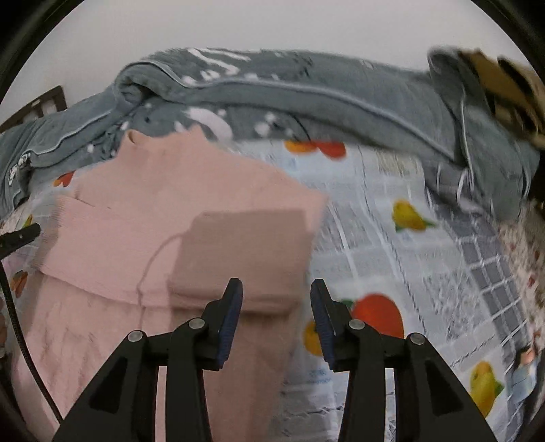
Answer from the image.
Q1. How far from the camera would you say the spot at (133, 124) is?
[a] 54.0 cm
[b] 26.6 cm
A1. b

Q2. Is the spot at (304, 172) nearer than 12 cm to the camera or not?
[a] No
[b] Yes
A2. a

Q3. Could you estimate how far the spot at (375, 219) is from the camera?
[a] 5.6 cm
[b] 23.2 cm
[c] 14.5 cm
[d] 9.0 cm
A3. b

Q4. Please tell me the depth of the spot at (454, 226) as seen from the camera.
[a] 13.2 cm
[b] 22.0 cm
A4. b

Q5. How far back from the lens is the spot at (161, 170)?
[a] 42.2 cm
[b] 24.5 cm
A5. b

Q6. Which is the far one, the spot at (211, 176) or the spot at (227, 244)?
[a] the spot at (227, 244)
[b] the spot at (211, 176)
A6. b

